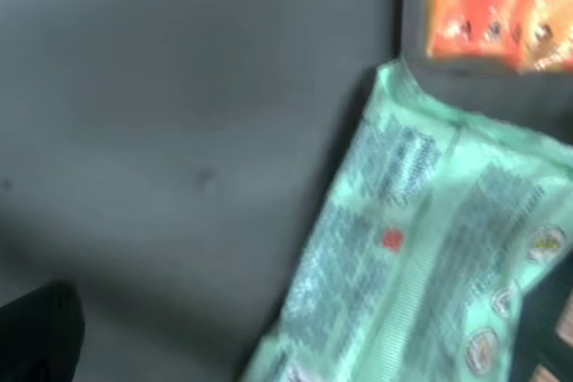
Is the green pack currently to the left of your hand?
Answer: no
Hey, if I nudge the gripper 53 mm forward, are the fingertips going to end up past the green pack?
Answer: yes
